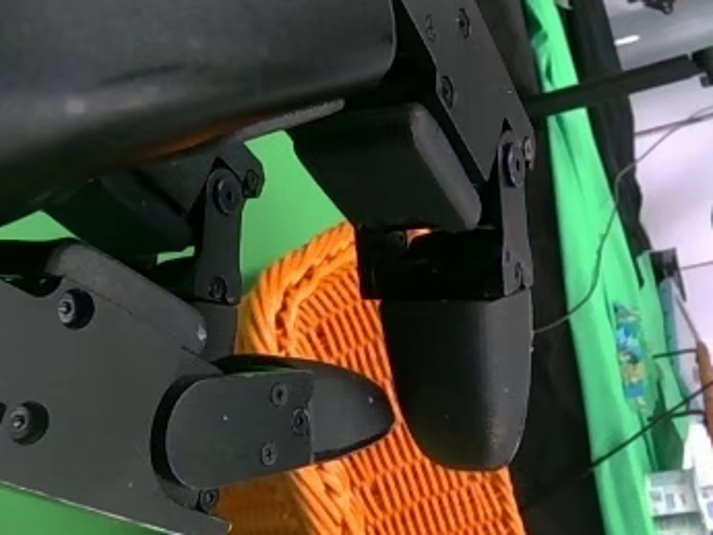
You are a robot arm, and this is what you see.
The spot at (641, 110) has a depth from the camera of 1858 millimeters.
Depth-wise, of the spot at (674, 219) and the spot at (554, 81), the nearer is the spot at (554, 81).
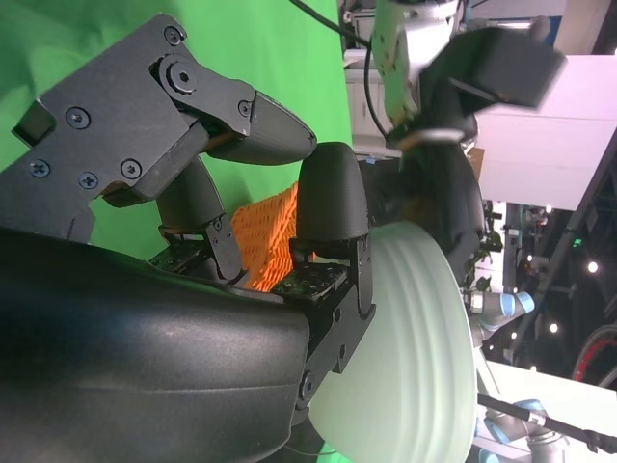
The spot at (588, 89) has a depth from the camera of 2111 millimeters.
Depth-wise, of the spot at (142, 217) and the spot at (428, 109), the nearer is the spot at (428, 109).
